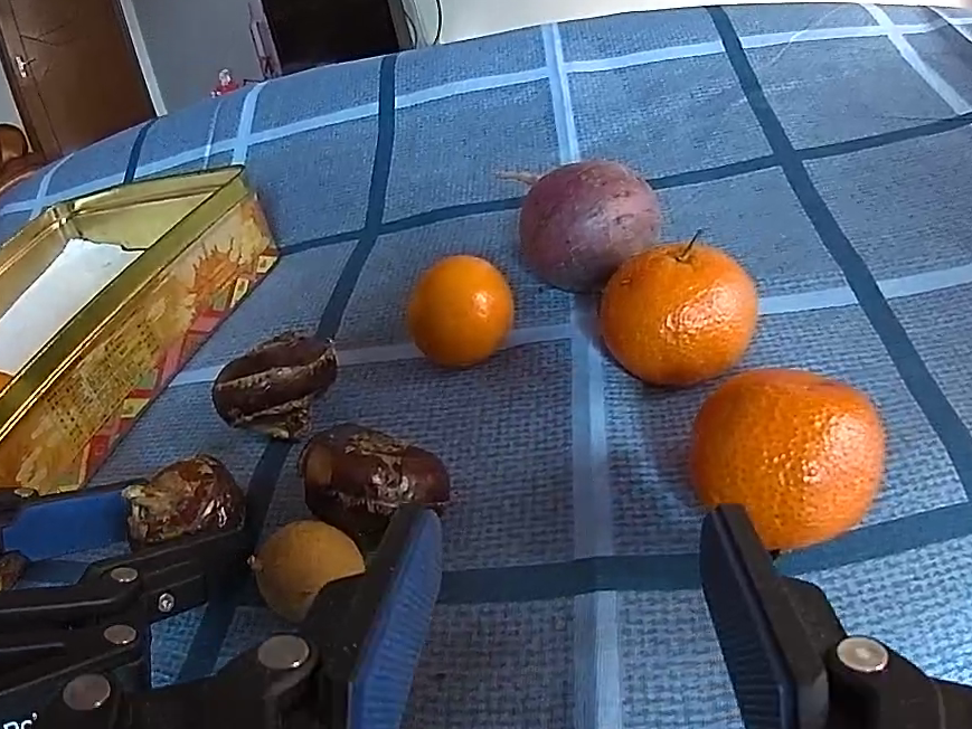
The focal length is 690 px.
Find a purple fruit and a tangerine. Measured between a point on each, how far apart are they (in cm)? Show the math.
Purple fruit: pixel (592, 216), depth ≈ 23.4 cm
Tangerine: pixel (461, 302), depth ≈ 22.0 cm
Difference in the image plane ≈ 5.2 cm
Depth difference = 23.4 − 22.0 = 1.4 cm
Total distance = √(difference in the image plane² + depth difference²) = √(5.2² + 1.4²) = 5.4 cm
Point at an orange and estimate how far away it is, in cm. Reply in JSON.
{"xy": [784, 443], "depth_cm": 14.1}
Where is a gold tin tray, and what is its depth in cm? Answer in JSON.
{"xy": [200, 236], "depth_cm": 27.4}
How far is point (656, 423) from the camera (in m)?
0.199
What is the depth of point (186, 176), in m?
0.326
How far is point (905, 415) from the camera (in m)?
0.183
